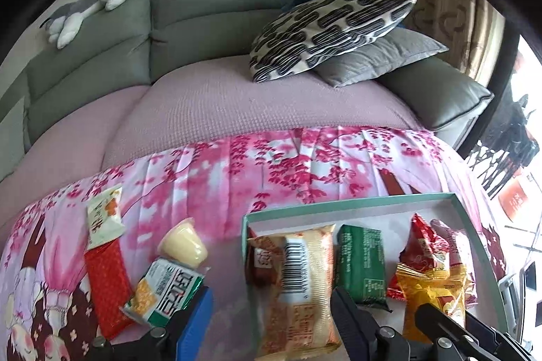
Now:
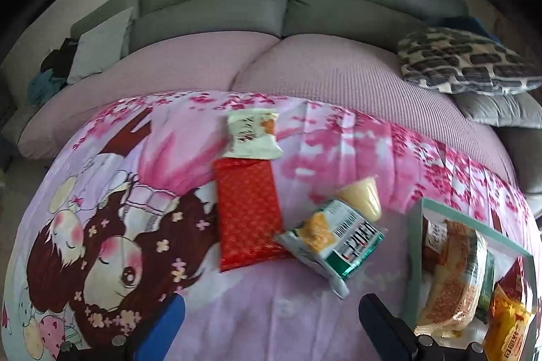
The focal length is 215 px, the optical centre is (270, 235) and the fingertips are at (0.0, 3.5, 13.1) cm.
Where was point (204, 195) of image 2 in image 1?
[85, 287]
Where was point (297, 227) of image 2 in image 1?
[132, 297]
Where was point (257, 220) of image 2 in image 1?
[114, 298]
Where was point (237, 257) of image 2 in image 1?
[109, 332]
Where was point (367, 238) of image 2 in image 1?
[184, 287]
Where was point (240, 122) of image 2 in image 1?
[93, 211]
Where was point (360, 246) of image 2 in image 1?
[178, 297]
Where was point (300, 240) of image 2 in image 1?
[131, 309]
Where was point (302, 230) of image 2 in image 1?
[133, 299]
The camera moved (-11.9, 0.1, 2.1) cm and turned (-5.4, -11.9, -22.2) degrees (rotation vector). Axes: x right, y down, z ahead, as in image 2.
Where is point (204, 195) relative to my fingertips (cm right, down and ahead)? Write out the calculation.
Same point in image 1: (85, 287)
Lens distortion: too large to triangulate
Estimated depth ≈ 20.2 cm
Right of the camera ≈ -6.5 cm
Down from the camera ≈ -3.9 cm
Offset = (right, down, depth) - fingertips = (-6.5, -3.9, 20.2) - (0.0, 3.5, 13.1) = (-6.5, -7.4, 7.1) cm
Would closing now pinch that exact spot? no
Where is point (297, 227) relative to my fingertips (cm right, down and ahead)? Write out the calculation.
Same point in image 1: (132, 297)
Lens distortion: too large to triangulate
Estimated depth ≈ 16.4 cm
Right of the camera = (x - centre x) * depth / focal length = (297 - 270) * 16.4 / 215 = 2.1 cm
Down from the camera = (y - centre y) * depth / focal length = (227 - 235) * 16.4 / 215 = -0.6 cm
Offset = (right, down, depth) - fingertips = (2.1, -0.6, 16.4) - (0.0, 3.5, 13.1) = (2.1, -4.1, 3.3) cm
Would closing now pinch that exact spot? no
